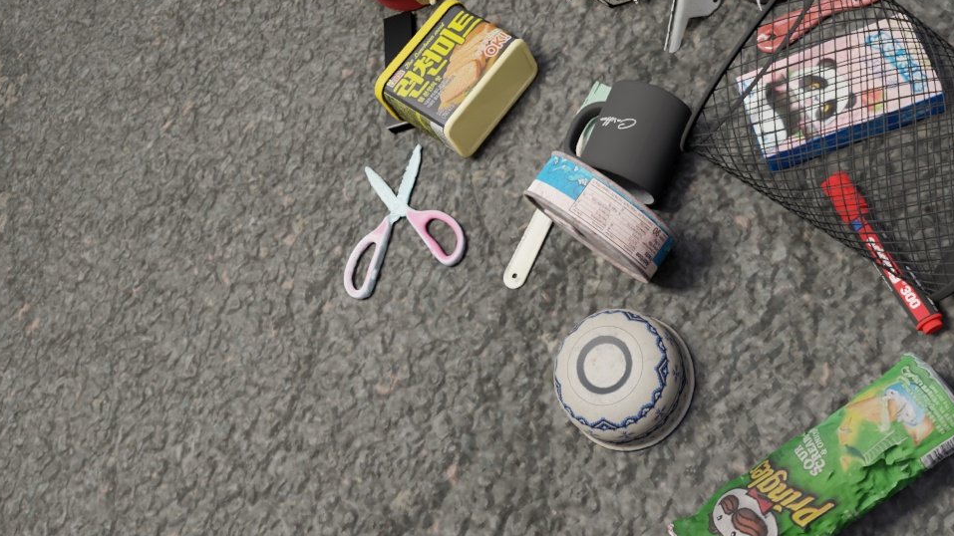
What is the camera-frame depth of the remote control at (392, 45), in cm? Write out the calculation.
Opposite edges: (399, 12), (402, 132)
Actual size across the view ≈ 13.2 cm
Size in pixels = sqrt((402 - 399)^2 + (132 - 12)^2) = 120 px
Focal length ≈ 910 px
Distance from the camera = focal length * actual size / size in pixels = 910 * 13.2 / 120 = 100.1 cm
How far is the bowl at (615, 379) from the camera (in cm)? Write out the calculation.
Opposite edges: (623, 309), (623, 451)
Actual size across the view ≈ 11.5 cm
Size in pixels = 451 - 309 = 142 px
Distance from the camera = focal length * actual size / size in pixels = 910 * 11.5 / 142 = 73.7 cm
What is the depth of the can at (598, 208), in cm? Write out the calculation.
Opposite edges: (539, 171), (663, 260)
Actual size across the view ≈ 12.8 cm
Size in pixels = sqrt((663 - 539)^2 + (260 - 171)^2) = 153 px
Distance from the camera = focal length * actual size / size in pixels = 910 * 12.8 / 153 = 76.1 cm
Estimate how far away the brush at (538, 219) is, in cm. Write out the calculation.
Opposite edges: (605, 84), (509, 288)
Actual size across the view ≈ 21.4 cm
Size in pixels = sqrt((605 - 509)^2 + (288 - 84)^2) = 225 px
Distance from the camera = focal length * actual size / size in pixels = 910 * 21.4 / 225 = 86.6 cm
